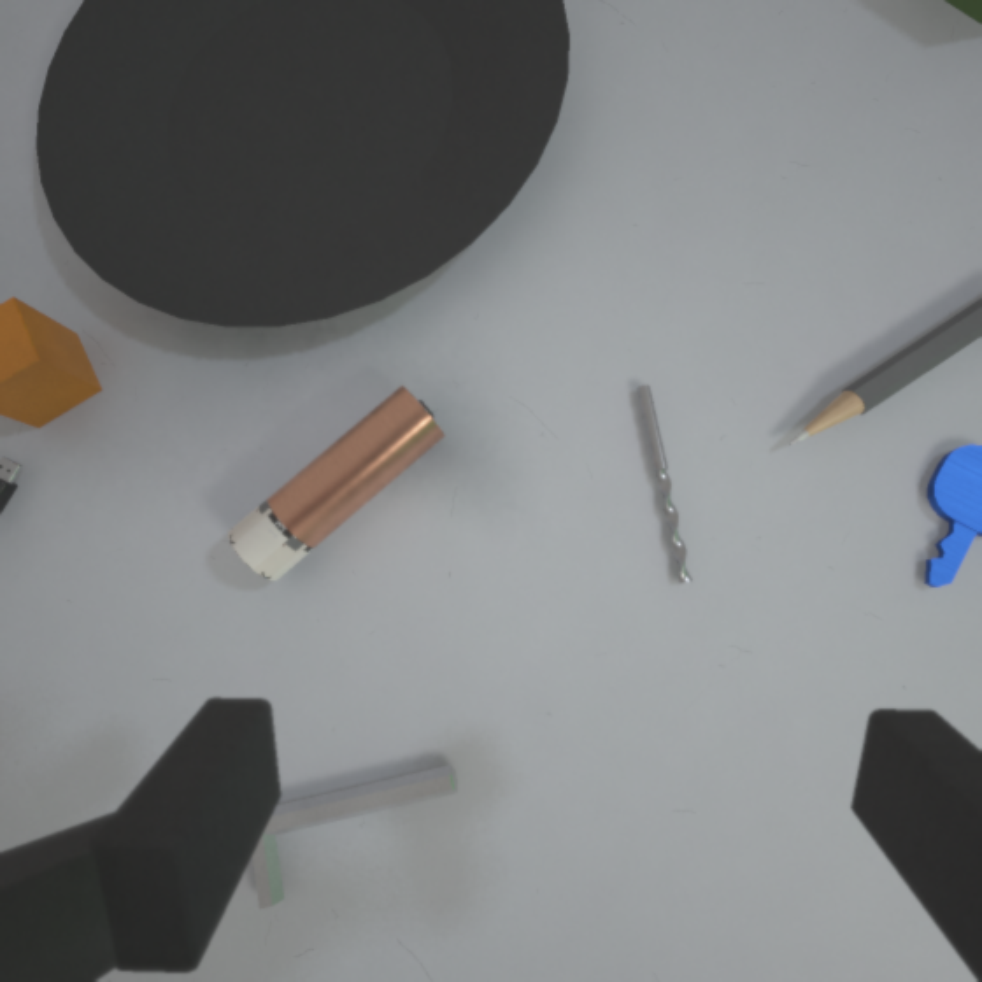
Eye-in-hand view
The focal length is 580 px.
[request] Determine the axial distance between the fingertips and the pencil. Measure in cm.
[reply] 10
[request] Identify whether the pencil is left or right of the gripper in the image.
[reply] right
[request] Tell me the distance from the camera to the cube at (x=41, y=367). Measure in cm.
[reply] 19
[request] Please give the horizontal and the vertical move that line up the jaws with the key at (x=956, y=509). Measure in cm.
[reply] right: 12, up: 2
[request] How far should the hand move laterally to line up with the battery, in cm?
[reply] left: 6
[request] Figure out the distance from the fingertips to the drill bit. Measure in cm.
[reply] 11
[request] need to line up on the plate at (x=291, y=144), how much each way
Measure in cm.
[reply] left: 9, up: 13
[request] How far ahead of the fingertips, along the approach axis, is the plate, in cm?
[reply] 17
